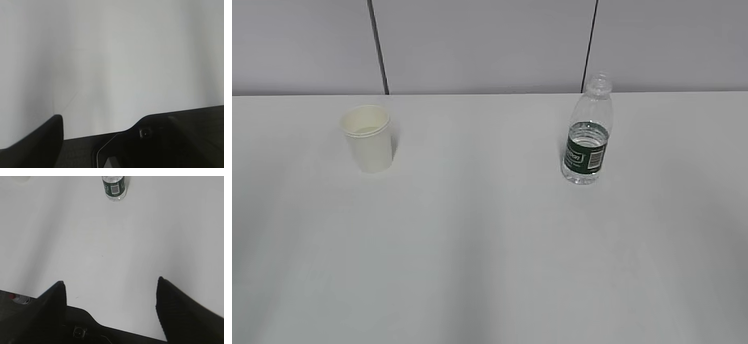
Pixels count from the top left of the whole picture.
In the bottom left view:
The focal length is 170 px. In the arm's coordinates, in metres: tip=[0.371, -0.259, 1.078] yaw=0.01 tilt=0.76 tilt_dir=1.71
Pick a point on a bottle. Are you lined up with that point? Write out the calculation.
Bottle: at (113, 187)
Going straight down, the gripper lands at: (124, 305)
Gap right in the picture ≈ -0.013 m
Gap up in the picture ≈ 0.272 m
Picture right, in the arm's axes = (cos(yaw), sin(yaw)) = (cos(0.01), sin(0.01)) = (1.000, 0.010)
Picture up, in the arm's axes = (-sin(yaw), cos(yaw)) = (-0.010, 1.000)
Move = gap right × picture right + gap up × picture up = -0.013 × (1.000, 0.010) + 0.272 × (-0.010, 1.000) = (-0.016, 0.272) m
Goal = tip + move = (0.371, -0.259) + (-0.016, 0.272) = (0.355, 0.013) m
Length of the move = √((-0.016)² + 0.272²) = 0.272 m
Lined up (within 0.02 m)? 0.272 ≥ 0.02, so no
